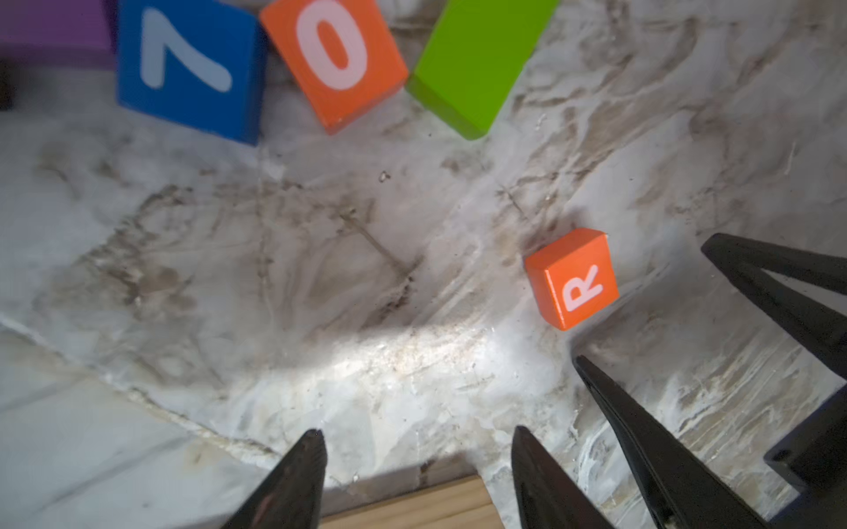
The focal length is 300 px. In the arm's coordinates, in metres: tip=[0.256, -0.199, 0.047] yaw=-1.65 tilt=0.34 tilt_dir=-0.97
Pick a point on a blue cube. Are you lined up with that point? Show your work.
Blue cube: pixel (192, 46)
Where the gripper would land: (396, 374)
Gap right in the picture: about -0.053 m
Gap up in the picture: about 0.106 m
Picture right, in the arm's axes = (cos(yaw), sin(yaw)) = (cos(-1.65), sin(-1.65)) = (-0.079, -0.997)
Picture up, in the arm's axes = (-sin(yaw), cos(yaw)) = (0.997, -0.079)
Move = gap right * picture right + gap up * picture up = -0.053 * (-0.079, -0.997) + 0.106 * (0.997, -0.079) = (0.110, 0.044) m
New position = tip + move = (0.256, -0.199) + (0.110, 0.044) = (0.366, -0.155) m
Length of the move = sqrt(0.110^2 + 0.044^2) = 0.118 m
Lined up (within 0.02 m)? 0.118 >= 0.02, so no
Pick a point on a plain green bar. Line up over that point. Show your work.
Plain green bar: pixel (486, 34)
Where the gripper would land: (396, 374)
Gap right in the picture: about 0.026 m
Gap up in the picture: about 0.115 m
Picture right, in the arm's axes = (cos(yaw), sin(yaw)) = (cos(-1.65), sin(-1.65)) = (-0.079, -0.997)
Picture up, in the arm's axes = (-sin(yaw), cos(yaw)) = (0.997, -0.079)
Move = gap right * picture right + gap up * picture up = 0.026 * (-0.079, -0.997) + 0.115 * (0.997, -0.079) = (0.113, -0.035) m
New position = tip + move = (0.256, -0.199) + (0.113, -0.035) = (0.369, -0.234) m
Length of the move = sqrt(0.113^2 + (-0.035)^2) = 0.118 m
Already lined up (within 0.02 m)? 0.118 >= 0.02, so no
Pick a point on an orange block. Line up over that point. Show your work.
Orange block: pixel (569, 269)
Where the gripper would land: (396, 374)
Gap right in the picture: about 0.068 m
Gap up in the picture: about 0.044 m
Picture right, in the arm's axes = (cos(yaw), sin(yaw)) = (cos(-1.65), sin(-1.65)) = (-0.079, -0.997)
Picture up, in the arm's axes = (-sin(yaw), cos(yaw)) = (0.997, -0.079)
Move = gap right * picture right + gap up * picture up = 0.068 * (-0.079, -0.997) + 0.044 * (0.997, -0.079) = (0.038, -0.071) m
New position = tip + move = (0.256, -0.199) + (0.038, -0.071) = (0.294, -0.270) m
Length of the move = sqrt(0.038^2 + (-0.071)^2) = 0.081 m
Already lined up (within 0.02 m)? 0.081 >= 0.02, so no
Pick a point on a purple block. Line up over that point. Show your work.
Purple block: pixel (72, 26)
Where the gripper would land: (396, 374)
Gap right in the picture: about -0.077 m
Gap up in the picture: about 0.108 m
Picture right, in the arm's axes = (cos(yaw), sin(yaw)) = (cos(-1.65), sin(-1.65)) = (-0.079, -0.997)
Picture up, in the arm's axes = (-sin(yaw), cos(yaw)) = (0.997, -0.079)
Move = gap right * picture right + gap up * picture up = -0.077 * (-0.079, -0.997) + 0.108 * (0.997, -0.079) = (0.114, 0.068) m
New position = tip + move = (0.256, -0.199) + (0.114, 0.068) = (0.370, -0.131) m
Length of the move = sqrt(0.114^2 + 0.068^2) = 0.133 m
Already lined up (within 0.02 m)? 0.133 >= 0.02, so no
